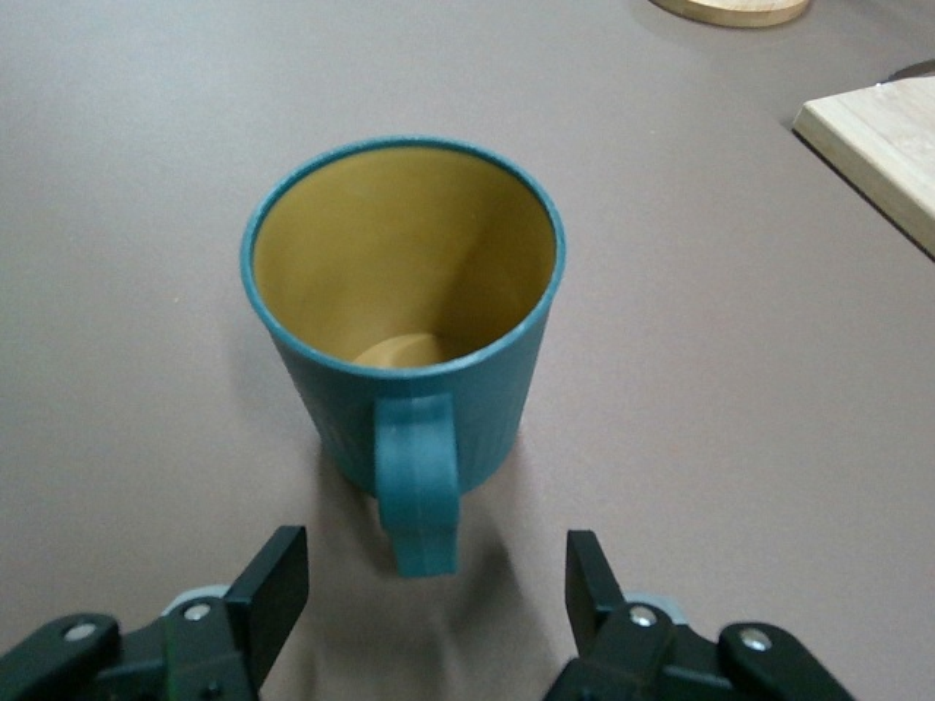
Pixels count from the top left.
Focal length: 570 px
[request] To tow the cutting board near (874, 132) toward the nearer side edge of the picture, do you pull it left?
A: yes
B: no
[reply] B
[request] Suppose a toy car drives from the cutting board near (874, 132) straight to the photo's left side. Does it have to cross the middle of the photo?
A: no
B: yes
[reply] B
